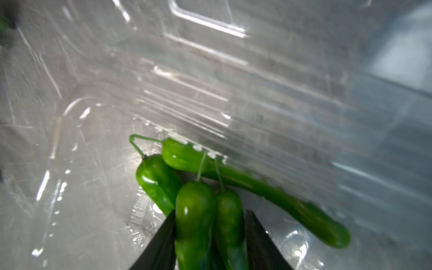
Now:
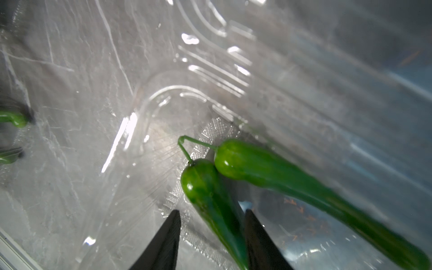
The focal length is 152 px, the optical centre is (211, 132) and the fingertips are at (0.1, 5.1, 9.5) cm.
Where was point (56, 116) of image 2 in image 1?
[21, 170]
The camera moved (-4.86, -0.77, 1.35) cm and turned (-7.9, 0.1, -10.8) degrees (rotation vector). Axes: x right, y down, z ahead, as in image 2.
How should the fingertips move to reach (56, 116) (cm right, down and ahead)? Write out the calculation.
In image 1: (21, 170)
Lens distortion: small
With the camera's turn undone = (21, 170) rotated by (7.9, -0.1, 10.8) degrees = (20, 113)
Parallax in x = 20 - 56 = -36 px
Pixels from centre = 20 - 211 = -191 px
Depth = (focal length · move right - pixels from centre · move ahead) / parallax = (152 · (-4.86) - (-191) · 1.35) / (-36) = (-738.72 - (-257.85)) / (-36) = -480.87 / (-36) = 13.4 cm
Right of the camera = (x - centre x) · depth / focal length = (56 - 211) · 13.4 / 152 = -13.7 cm
Down from the camera = (y - centre y) · depth / focal length = (116 - 132) · 13.4 / 152 = -1.4 cm
Offset = (right, down, depth) - fingertips = (-13.7, -1.4, 13.4) - (0.1, 5.1, 9.5) = (-13.8, -6.5, 3.9) cm
Between the fingers? no
